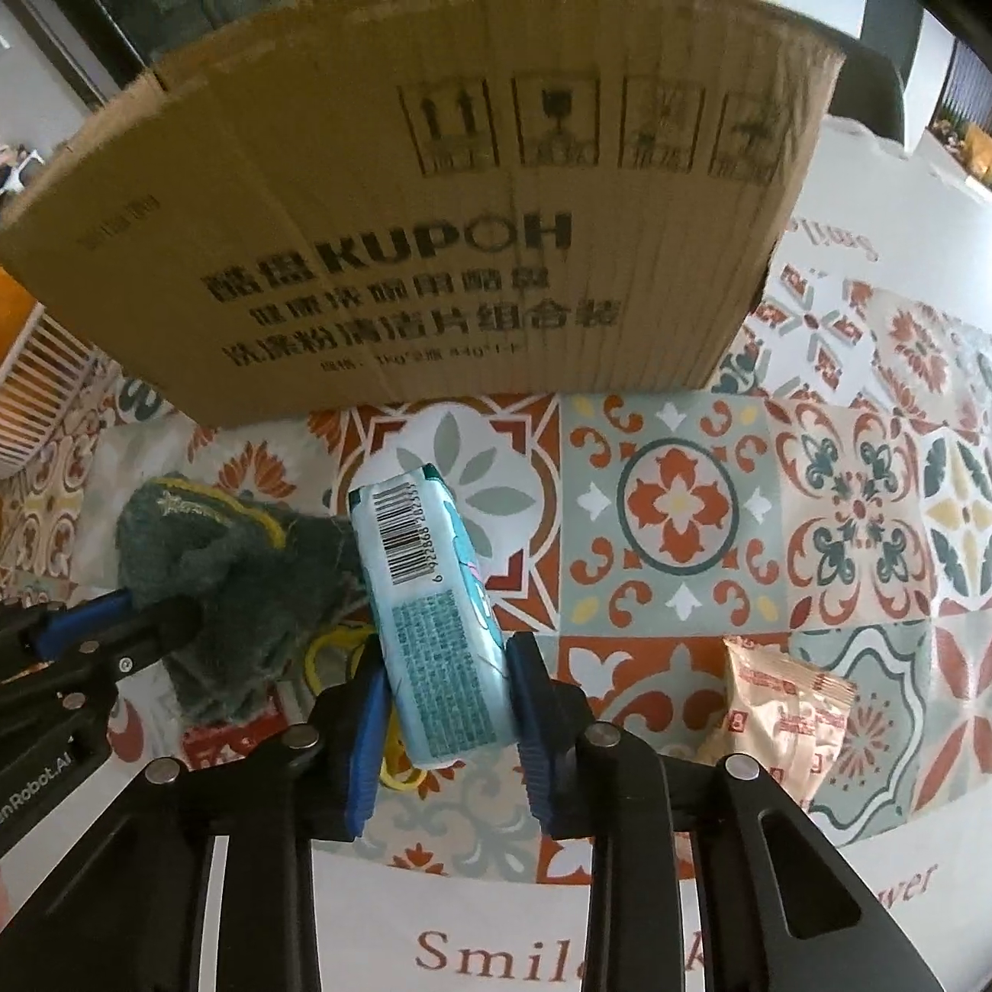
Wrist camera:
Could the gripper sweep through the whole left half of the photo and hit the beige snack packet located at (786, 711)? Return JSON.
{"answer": "no"}
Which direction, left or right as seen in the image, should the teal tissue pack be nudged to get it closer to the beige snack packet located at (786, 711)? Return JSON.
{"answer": "right"}
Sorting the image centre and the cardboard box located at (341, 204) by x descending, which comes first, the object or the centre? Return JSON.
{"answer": "the centre"}
